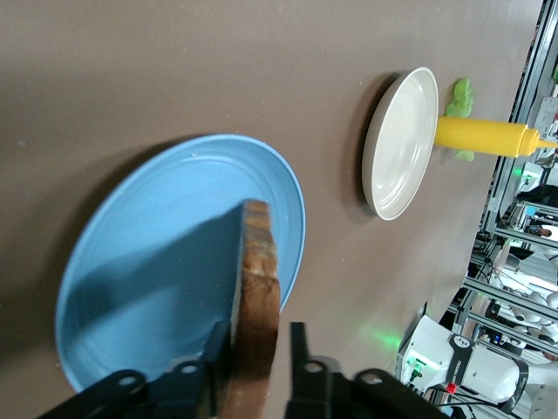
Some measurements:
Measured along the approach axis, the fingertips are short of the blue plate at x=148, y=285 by 2.0 in.
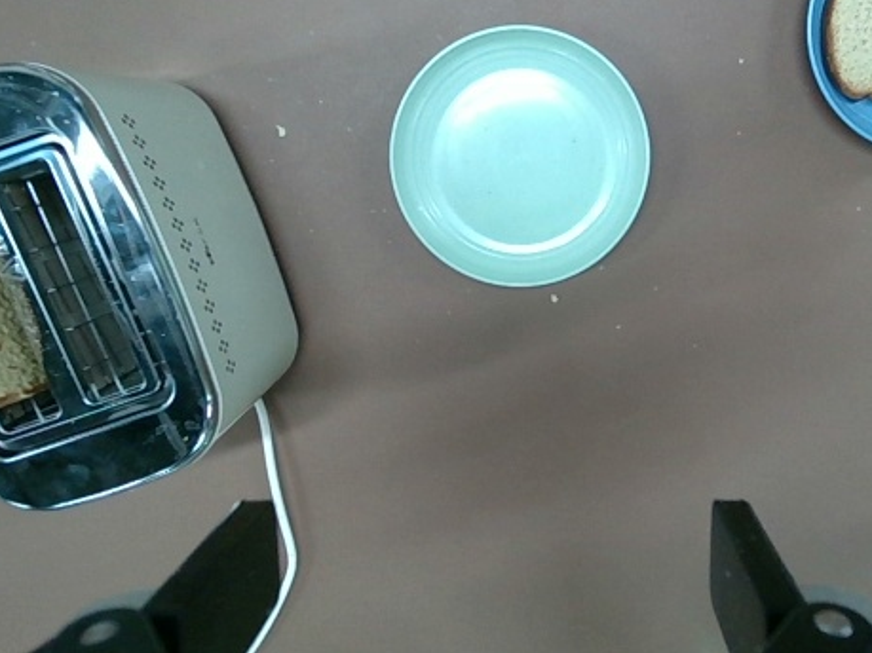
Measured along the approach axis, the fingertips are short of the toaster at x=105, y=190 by 9.6 in.
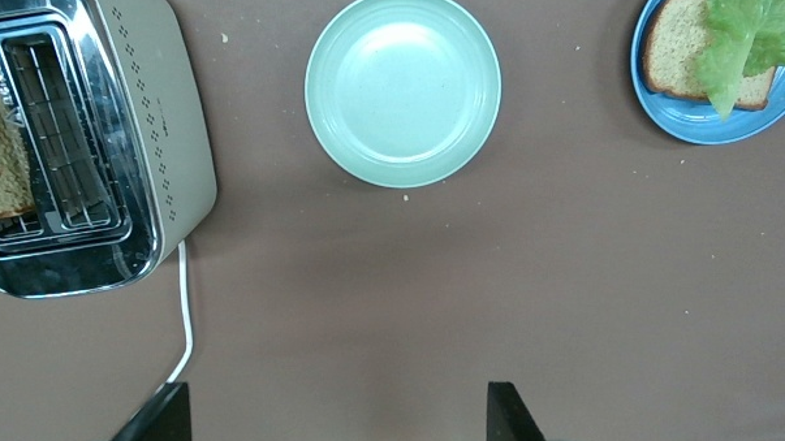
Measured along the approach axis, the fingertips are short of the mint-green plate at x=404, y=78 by 14.8 in.
